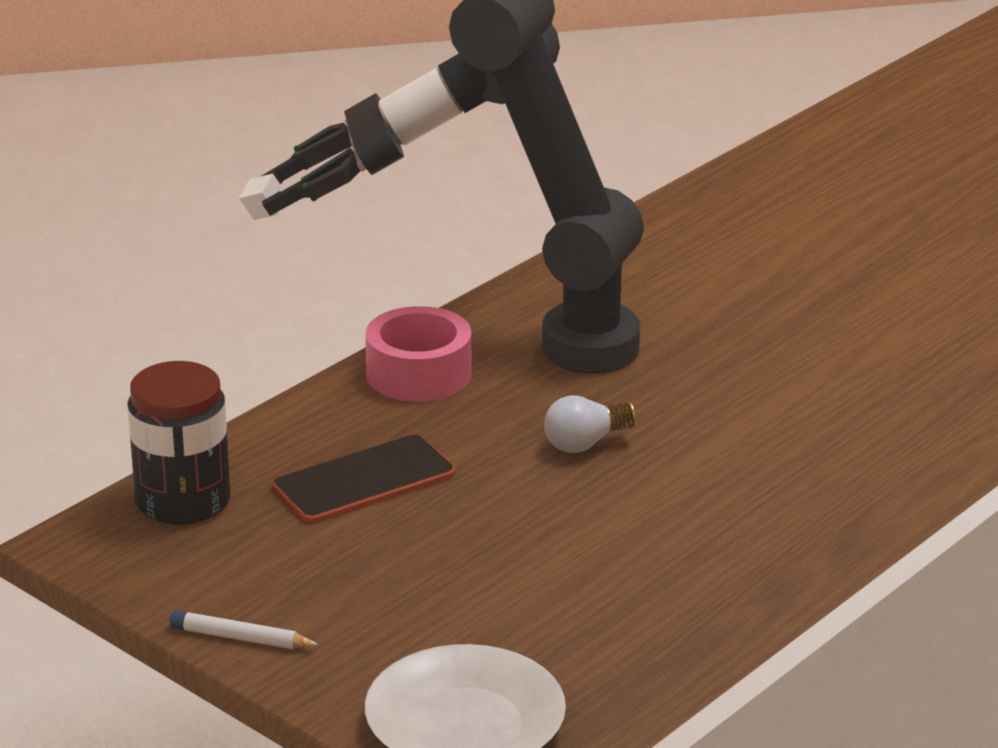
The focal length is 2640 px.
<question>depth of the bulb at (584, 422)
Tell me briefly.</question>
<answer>About 2.46 metres.</answer>
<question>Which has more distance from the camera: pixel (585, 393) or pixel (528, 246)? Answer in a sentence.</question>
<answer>It's pixel (528, 246).</answer>
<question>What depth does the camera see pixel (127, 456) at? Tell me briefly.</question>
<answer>About 3.67 metres from the camera.</answer>
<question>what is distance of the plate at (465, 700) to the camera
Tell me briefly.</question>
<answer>Approximately 2.16 metres.</answer>
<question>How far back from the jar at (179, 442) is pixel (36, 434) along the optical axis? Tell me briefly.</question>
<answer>1.39 metres behind.</answer>
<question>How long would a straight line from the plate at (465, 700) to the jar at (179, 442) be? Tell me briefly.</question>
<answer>Straight line: 0.37 metres.</answer>
